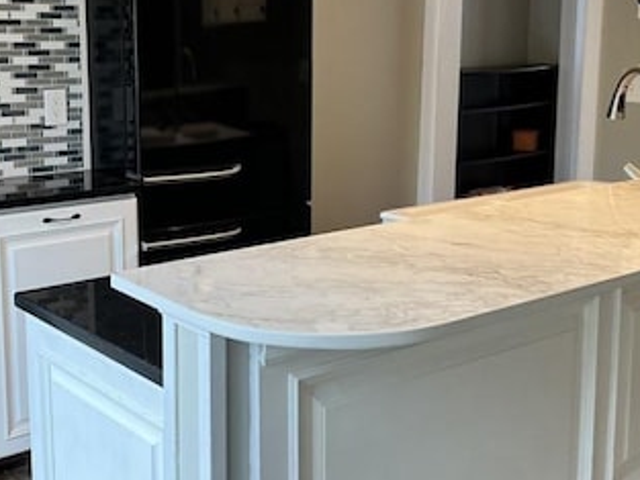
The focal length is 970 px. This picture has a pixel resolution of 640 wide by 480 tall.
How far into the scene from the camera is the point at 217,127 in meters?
3.25

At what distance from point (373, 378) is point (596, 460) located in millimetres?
567

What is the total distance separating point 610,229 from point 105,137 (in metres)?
2.04

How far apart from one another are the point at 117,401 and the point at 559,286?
0.70m

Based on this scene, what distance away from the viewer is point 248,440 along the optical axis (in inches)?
50.2

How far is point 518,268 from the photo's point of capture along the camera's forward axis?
58.8 inches

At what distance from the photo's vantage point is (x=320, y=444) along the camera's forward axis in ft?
4.38

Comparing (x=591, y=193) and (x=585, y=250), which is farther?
(x=591, y=193)

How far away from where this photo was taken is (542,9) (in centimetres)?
594

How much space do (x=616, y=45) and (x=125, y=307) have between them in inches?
101

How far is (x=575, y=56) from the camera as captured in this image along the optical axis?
592cm

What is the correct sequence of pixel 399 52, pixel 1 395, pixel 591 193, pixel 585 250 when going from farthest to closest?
pixel 399 52 → pixel 1 395 → pixel 591 193 → pixel 585 250

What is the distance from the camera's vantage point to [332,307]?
1250 millimetres

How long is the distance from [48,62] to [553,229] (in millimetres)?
2110

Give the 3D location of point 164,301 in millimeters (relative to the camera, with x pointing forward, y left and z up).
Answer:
(1248, 200, -78)

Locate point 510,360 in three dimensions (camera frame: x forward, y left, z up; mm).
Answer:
(1553, -297, -187)

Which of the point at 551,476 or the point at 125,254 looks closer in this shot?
the point at 551,476

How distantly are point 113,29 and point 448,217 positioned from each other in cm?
174

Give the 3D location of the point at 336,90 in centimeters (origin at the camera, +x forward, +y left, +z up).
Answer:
(413, -7, 64)

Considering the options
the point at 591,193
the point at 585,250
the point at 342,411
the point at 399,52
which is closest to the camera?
the point at 342,411

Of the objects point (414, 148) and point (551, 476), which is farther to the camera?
point (414, 148)

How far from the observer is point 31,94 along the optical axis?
10.7 ft

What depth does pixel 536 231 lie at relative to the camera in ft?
5.75
